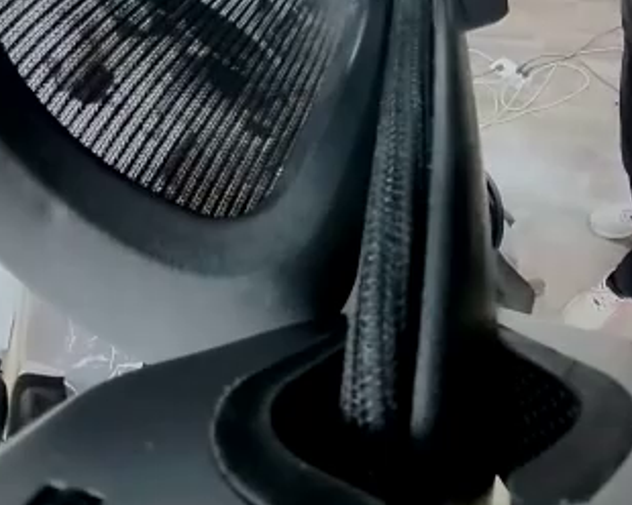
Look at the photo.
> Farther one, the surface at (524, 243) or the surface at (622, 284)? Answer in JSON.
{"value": "surface at (524, 243)"}
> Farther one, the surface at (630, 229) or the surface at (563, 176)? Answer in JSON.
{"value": "surface at (563, 176)"}
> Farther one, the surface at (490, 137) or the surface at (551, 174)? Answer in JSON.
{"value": "surface at (490, 137)"}
